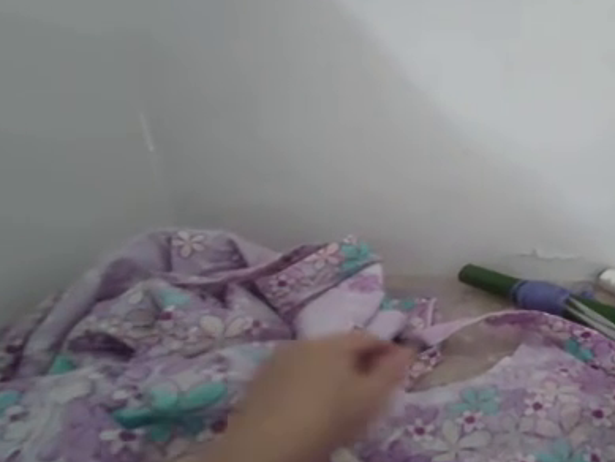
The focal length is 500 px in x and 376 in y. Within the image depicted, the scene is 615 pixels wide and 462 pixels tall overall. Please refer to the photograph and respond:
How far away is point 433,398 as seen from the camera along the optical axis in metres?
0.484

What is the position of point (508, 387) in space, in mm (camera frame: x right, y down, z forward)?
(182, 200, 455)

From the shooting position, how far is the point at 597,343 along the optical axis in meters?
0.464

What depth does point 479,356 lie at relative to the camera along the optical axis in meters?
0.529

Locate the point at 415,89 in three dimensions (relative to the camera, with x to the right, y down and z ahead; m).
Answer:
(0.127, -0.239, 0.618)

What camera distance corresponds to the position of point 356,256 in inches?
24.23

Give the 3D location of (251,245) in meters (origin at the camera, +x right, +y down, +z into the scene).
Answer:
(-0.059, 0.022, 0.688)

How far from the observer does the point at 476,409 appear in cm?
44.7

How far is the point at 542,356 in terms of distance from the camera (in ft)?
1.623

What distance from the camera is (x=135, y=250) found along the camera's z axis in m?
0.645

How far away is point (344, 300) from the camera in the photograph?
56.2cm

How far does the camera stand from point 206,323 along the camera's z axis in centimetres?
49.8
